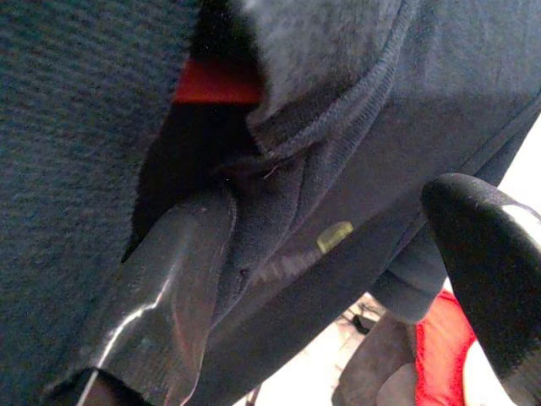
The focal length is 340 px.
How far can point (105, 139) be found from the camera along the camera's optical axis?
56 mm

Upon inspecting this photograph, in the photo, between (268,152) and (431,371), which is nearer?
(268,152)

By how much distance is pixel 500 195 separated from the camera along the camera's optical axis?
74 mm

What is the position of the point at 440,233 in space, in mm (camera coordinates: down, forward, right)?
(9, 88, 45)

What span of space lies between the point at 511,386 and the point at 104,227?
0.080m

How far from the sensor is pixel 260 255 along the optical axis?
0.102 m

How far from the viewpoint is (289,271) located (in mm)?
177

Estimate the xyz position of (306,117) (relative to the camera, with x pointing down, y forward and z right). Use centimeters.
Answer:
(-1.7, 7.1, 0.8)

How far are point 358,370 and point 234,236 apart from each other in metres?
1.119

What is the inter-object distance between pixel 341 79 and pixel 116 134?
44mm

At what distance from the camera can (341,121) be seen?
0.080 m

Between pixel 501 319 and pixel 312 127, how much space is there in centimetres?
5.3

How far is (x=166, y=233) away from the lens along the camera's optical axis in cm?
6.5

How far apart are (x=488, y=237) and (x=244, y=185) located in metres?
0.057

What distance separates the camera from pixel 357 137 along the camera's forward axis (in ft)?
0.312

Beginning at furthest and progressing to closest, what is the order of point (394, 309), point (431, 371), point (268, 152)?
point (431, 371), point (394, 309), point (268, 152)

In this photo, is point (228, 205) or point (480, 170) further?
point (480, 170)

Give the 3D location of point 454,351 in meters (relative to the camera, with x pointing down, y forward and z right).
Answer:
(0.385, 0.856, 0.468)

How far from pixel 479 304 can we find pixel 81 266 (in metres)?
0.080

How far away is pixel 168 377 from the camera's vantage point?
0.180 feet

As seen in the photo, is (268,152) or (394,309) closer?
(268,152)

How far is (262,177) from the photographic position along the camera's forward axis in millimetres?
87

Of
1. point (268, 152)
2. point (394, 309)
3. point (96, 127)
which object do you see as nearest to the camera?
point (96, 127)
